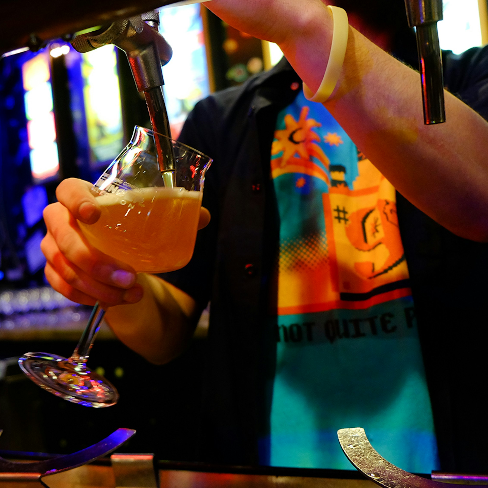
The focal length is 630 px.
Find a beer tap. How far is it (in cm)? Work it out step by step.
Pixel: (142, 70)
Endpoints: (123, 19), (174, 184)
Span in the image = √((174 - 123)² + (184 - 19)²) = 173 px
Physical span ≈ 10.7 cm
Distance from the camera = focal length · physical span / span in the image = 630 · 10.7 / 173 = 39.0 cm
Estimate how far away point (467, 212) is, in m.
0.529
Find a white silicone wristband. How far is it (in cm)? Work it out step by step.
Pixel: (333, 57)
Endpoints: (320, 102), (345, 11)
Span in the image = √((345 - 320)² + (102 - 11)²) = 94 px
Physical span ≈ 6.1 cm
Distance from the camera = focal length · physical span / span in the image = 630 · 6.1 / 94 = 40.9 cm
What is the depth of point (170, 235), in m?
0.485
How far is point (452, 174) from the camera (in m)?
0.499
